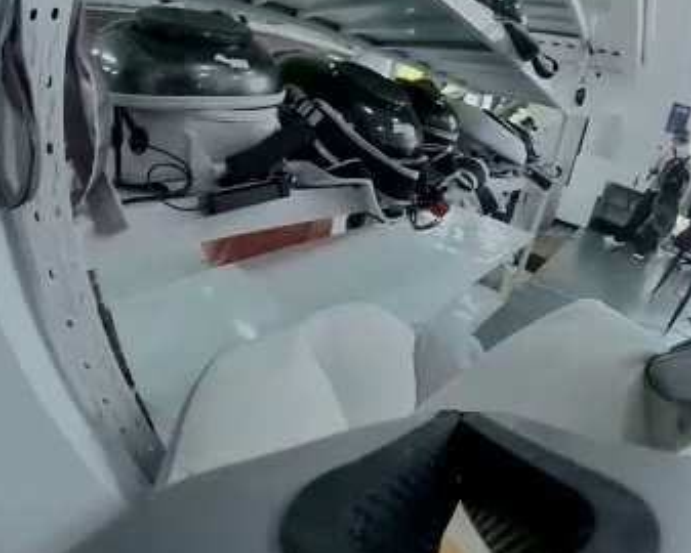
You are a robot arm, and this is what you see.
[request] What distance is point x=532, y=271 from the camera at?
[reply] 205.5 cm.
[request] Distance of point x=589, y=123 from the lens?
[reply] 303.2 cm.
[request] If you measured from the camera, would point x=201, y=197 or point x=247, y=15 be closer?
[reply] Point x=201, y=197.
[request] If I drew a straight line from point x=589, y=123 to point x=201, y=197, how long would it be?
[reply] 473.4 cm.
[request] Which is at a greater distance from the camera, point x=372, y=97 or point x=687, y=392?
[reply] Point x=372, y=97.
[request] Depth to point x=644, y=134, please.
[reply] 256.0 cm.
